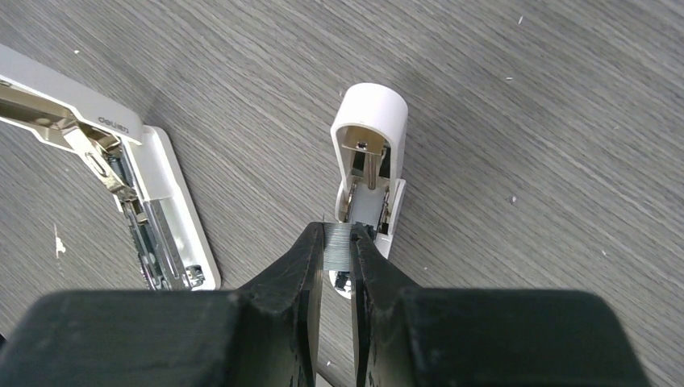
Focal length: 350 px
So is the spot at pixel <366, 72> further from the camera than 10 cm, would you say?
Yes.

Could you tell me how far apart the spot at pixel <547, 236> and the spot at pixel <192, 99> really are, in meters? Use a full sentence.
Measured in 3D, the distance from the spot at pixel <547, 236> to the spot at pixel <192, 99> is 0.195 m.

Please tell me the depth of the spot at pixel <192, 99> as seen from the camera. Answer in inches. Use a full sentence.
The camera sees the spot at pixel <192, 99> at a depth of 7.7 in.

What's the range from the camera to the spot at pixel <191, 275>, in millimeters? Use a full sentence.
The camera sees the spot at pixel <191, 275> at a depth of 195 mm.

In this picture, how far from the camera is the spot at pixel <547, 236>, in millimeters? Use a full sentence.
The spot at pixel <547, 236> has a depth from the camera of 158 mm.

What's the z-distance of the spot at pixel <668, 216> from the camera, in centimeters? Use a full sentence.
The distance between the lens and the spot at pixel <668, 216> is 14.6 cm.

